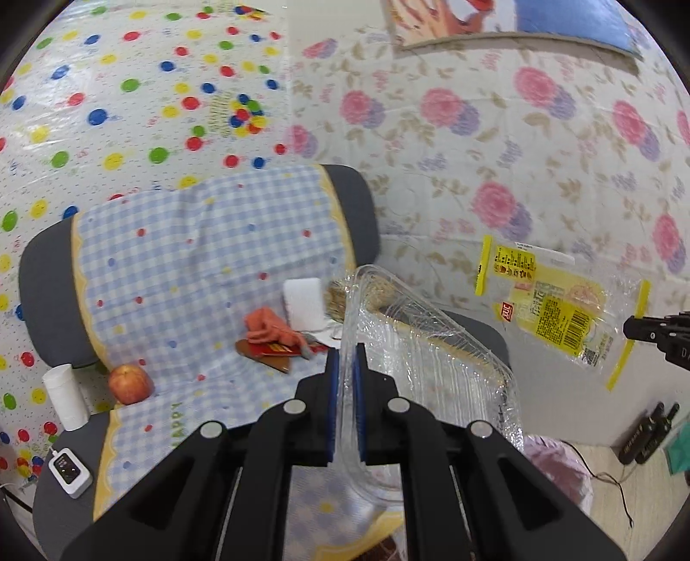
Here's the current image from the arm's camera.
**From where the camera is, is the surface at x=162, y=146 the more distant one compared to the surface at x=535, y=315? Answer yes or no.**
yes

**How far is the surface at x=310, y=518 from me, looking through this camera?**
about 188 mm

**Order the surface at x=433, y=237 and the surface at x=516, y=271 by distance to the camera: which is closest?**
the surface at x=516, y=271

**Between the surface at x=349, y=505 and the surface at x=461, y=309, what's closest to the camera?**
the surface at x=349, y=505

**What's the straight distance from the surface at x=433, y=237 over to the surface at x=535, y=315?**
about 446 mm

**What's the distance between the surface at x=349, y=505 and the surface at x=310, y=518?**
about 42 mm

